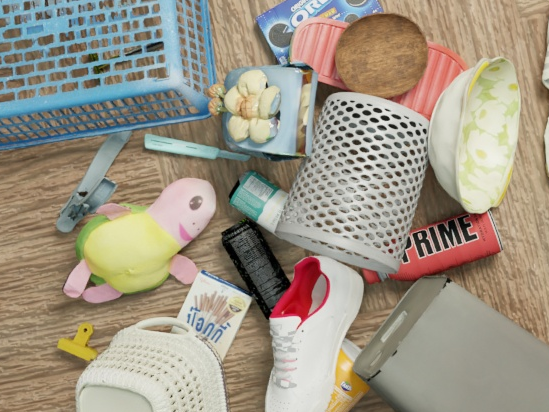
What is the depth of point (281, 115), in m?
1.062
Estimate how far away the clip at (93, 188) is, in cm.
119.1
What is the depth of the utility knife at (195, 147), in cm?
123.1
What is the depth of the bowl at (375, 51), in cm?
111.6
